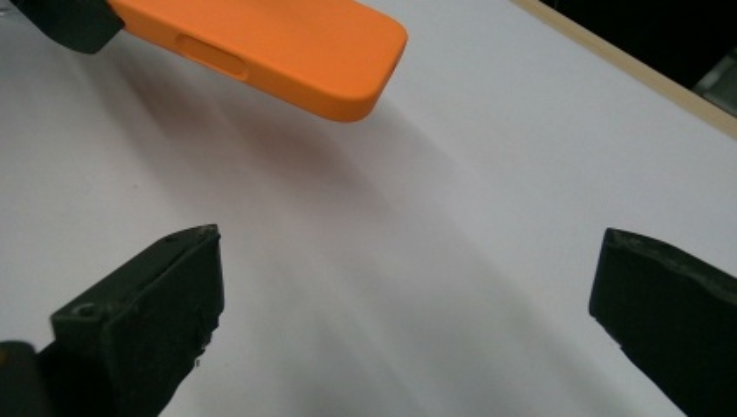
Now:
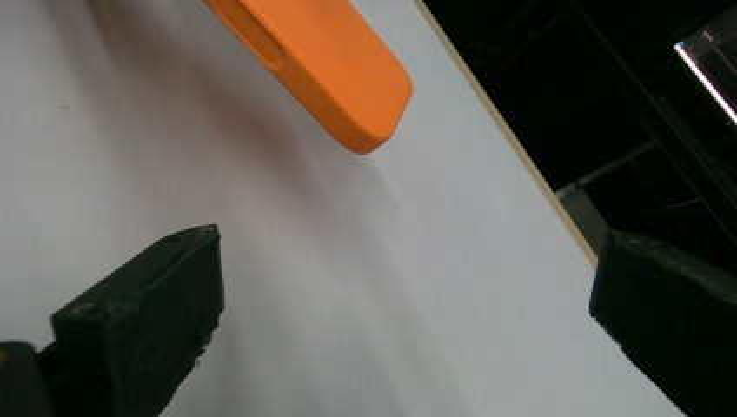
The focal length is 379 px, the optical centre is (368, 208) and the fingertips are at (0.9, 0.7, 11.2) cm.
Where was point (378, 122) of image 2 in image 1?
[358, 84]
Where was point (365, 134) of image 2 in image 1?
[347, 101]
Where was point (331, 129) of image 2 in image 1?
[316, 111]
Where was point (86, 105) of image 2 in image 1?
[150, 176]
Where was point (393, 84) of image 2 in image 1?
[376, 41]
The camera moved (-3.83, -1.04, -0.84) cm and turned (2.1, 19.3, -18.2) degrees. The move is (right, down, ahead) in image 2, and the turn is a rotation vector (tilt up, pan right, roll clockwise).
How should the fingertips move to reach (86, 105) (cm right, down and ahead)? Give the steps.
In image 1: (150, 176)
Lens distortion: small
With the camera's turn undone = (150, 176) rotated by (-2.1, -19.3, 18.2) degrees = (-37, 71)
Disparity in x = -37 - 86 = -123 px
Pixels from centre = -37 - 368 = -405 px
Depth = (focal length * move right - pixels from centre * move ahead) / disparity = (379 * (-3.83) - (-405) * (-0.84)) / (-123) = (-1451.57 - 340.2) / (-123) = -1791.77 / (-123) = 14.6 cm
Right of the camera = (x - centre x) * depth / focal length = (86 - 368) * 14.6 / 379 = -10.9 cm
Down from the camera = (y - centre y) * depth / focal length = (105 - 208) * 14.6 / 379 = -4.0 cm
From the fingertips = (right, down, depth) - fingertips = (-10.9, -4.0, 14.6) - (0.9, 0.7, 11.2) = (-11.8, -4.7, 3.4) cm
Would the fingertips close on that exact spot? no
